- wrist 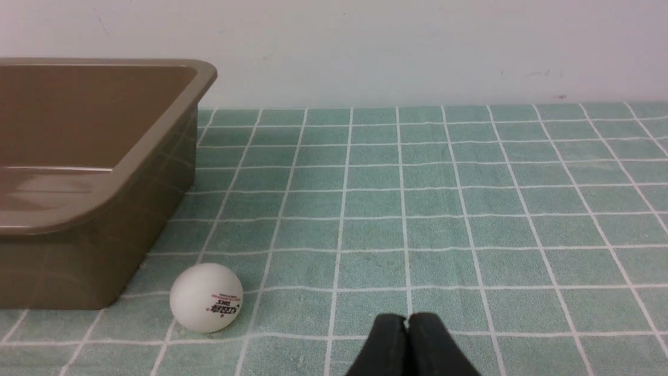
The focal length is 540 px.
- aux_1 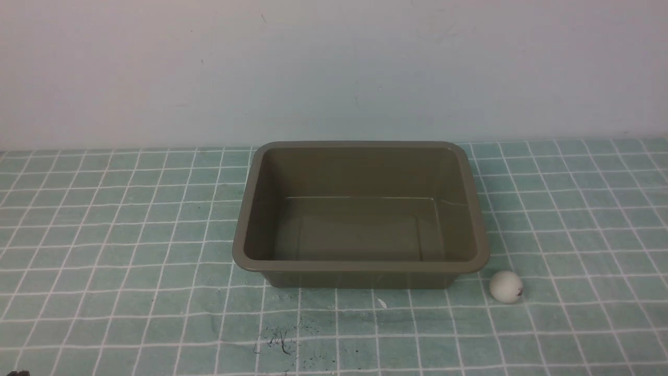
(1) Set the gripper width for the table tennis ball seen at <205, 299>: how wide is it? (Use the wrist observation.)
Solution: Approximately 4.0 centimeters
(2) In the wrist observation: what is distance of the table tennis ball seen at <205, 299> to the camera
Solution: Approximately 30.2 centimeters
